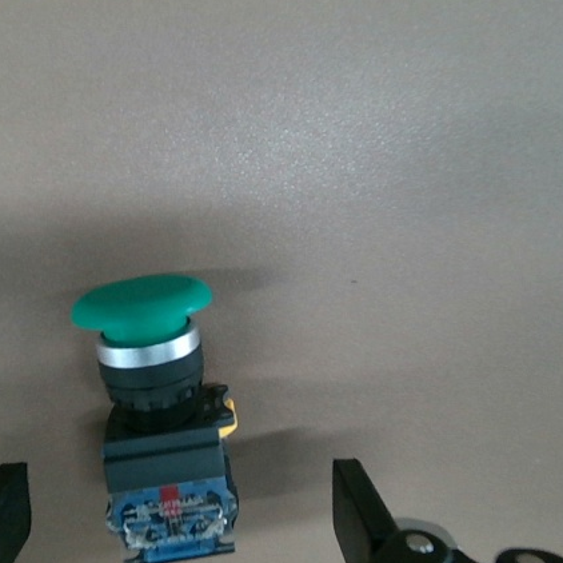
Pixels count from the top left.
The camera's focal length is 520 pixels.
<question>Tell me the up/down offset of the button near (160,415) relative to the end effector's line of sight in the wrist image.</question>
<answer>Approximately 2.6 centimetres up.</answer>
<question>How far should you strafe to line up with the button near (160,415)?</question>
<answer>Around 0.4 centimetres left.</answer>
